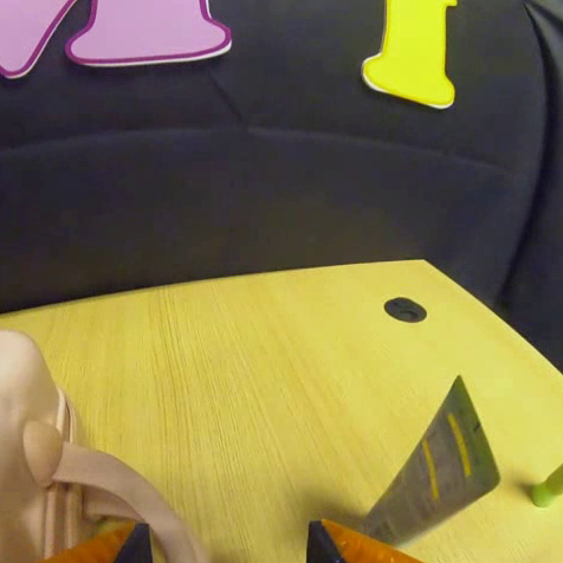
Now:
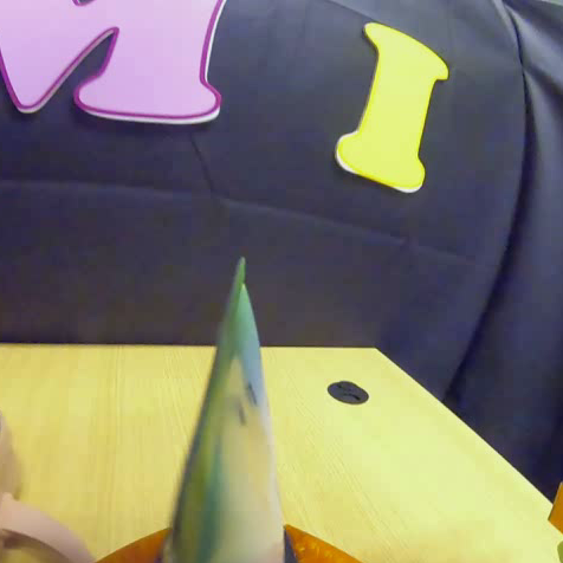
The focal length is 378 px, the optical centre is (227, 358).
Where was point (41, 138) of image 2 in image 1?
[39, 100]
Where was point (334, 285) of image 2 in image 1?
[376, 202]
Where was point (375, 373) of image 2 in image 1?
[428, 286]
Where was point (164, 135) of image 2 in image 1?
[176, 74]
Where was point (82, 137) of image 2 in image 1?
[84, 91]
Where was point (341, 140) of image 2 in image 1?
[365, 62]
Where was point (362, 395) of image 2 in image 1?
[419, 312]
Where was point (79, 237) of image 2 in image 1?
[104, 187]
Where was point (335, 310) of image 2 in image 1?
[379, 227]
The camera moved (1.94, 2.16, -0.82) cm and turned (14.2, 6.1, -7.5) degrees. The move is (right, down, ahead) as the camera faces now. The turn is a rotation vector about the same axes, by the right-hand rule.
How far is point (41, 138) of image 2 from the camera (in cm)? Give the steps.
Match in image 1: (39, 100)
Lens distortion: too large to triangulate
Depth ≈ 29.0 cm
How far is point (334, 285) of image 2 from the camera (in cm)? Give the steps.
Match in image 1: (376, 202)
Lens distortion: too large to triangulate
Depth ≈ 50.4 cm
